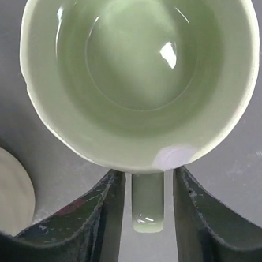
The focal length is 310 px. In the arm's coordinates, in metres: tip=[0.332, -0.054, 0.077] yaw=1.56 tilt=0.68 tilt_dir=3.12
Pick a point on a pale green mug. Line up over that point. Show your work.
Pale green mug: at (140, 48)
Spot straight below the gripper: (149, 172)
Offset right in the image ≈ -0.005 m
Offset up in the image ≈ 0.061 m
Image right, in the arm's axes = (cos(yaw), sin(yaw)) = (cos(1.56), sin(1.56)) = (0.011, 1.000)
Image up, in the arm's axes = (-sin(yaw), cos(yaw)) = (-1.000, 0.011)
Move = offset right × image right + offset up × image up = -0.005 × (0.011, 1.000) + 0.061 × (-1.000, 0.011) = (-0.061, -0.004) m
New position = tip + move = (0.332, -0.054) + (-0.061, -0.004) = (0.271, -0.058) m
Length of the move = √((-0.061)² + (-0.004)²) = 0.061 m
Lined up to begin with (within 0.02 m)? 0.061 ≥ 0.02, so no
